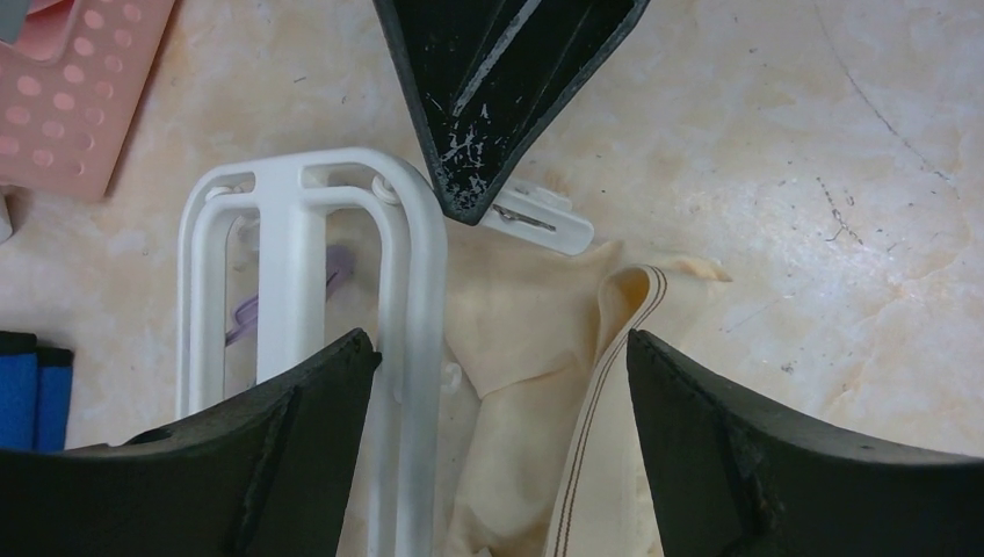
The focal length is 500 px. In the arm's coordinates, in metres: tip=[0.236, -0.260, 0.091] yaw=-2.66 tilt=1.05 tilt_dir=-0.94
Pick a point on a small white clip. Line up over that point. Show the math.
Small white clip: pixel (530, 214)
Where the gripper would land: (537, 349)
Error right in the picture: about 0.007 m
Error up in the picture: about 0.044 m
Picture right, in the arm's axes = (cos(yaw), sin(yaw)) = (cos(-2.66), sin(-2.66)) = (-0.886, -0.463)
Picture up, in the arm's axes = (-sin(yaw), cos(yaw)) = (0.463, -0.886)
Move = error right * picture right + error up * picture up = 0.007 * (-0.886, -0.463) + 0.044 * (0.463, -0.886) = (0.014, -0.042) m
Goal = tip + move = (0.236, -0.260) + (0.014, -0.042) = (0.250, -0.302) m
Length of the move = sqrt(0.014^2 + (-0.042)^2) = 0.044 m
Already lined up (within 0.02 m)? 0.044 >= 0.02, so no
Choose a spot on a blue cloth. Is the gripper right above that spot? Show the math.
Blue cloth: pixel (19, 342)
Where the gripper would land: (537, 349)
Error right in the picture: about -0.265 m
Error up in the picture: about 0.002 m
Picture right, in the arm's axes = (cos(yaw), sin(yaw)) = (cos(-2.66), sin(-2.66)) = (-0.886, -0.463)
Picture up, in the arm's axes = (-sin(yaw), cos(yaw)) = (0.463, -0.886)
Move = error right * picture right + error up * picture up = -0.265 * (-0.886, -0.463) + 0.002 * (0.463, -0.886) = (0.236, 0.121) m
Goal = tip + move = (0.236, -0.260) + (0.236, 0.121) = (0.472, -0.139) m
Length of the move = sqrt(0.236^2 + 0.121^2) = 0.265 m
Lined up (within 0.02 m)? 0.265 >= 0.02, so no
